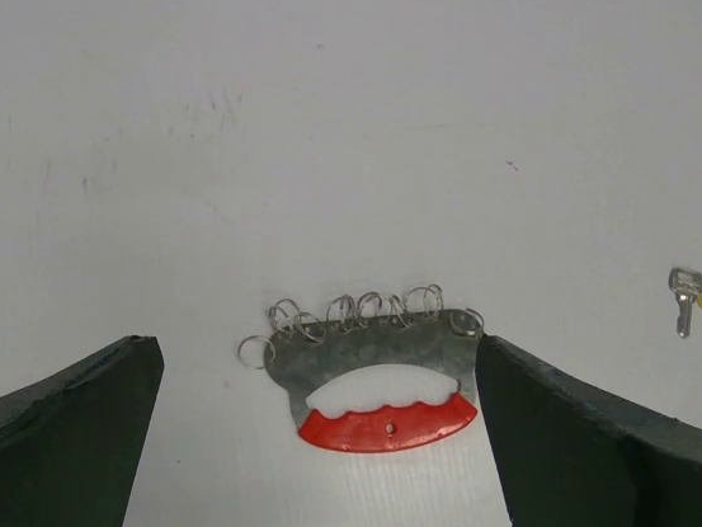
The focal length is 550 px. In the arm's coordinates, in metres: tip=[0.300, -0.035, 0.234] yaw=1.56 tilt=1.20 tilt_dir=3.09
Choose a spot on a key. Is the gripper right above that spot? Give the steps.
Key: pixel (687, 282)
Where the gripper would land: (279, 416)
Offset right in the image ≈ 0.296 m
Offset up in the image ≈ 0.097 m
Image right, in the arm's axes = (cos(yaw), sin(yaw)) = (cos(1.56), sin(1.56)) = (0.011, 1.000)
Image up, in the arm's axes = (-sin(yaw), cos(yaw)) = (-1.000, 0.011)
Move = offset right · image right + offset up · image up = 0.296 · (0.011, 1.000) + 0.097 · (-1.000, 0.011) = (-0.094, 0.297) m
New position = tip + move = (0.300, -0.035) + (-0.094, 0.297) = (0.206, 0.262) m
Length of the move = √((-0.094)² + 0.297²) = 0.312 m
Lined up (within 0.02 m)? 0.312 ≥ 0.02, so no
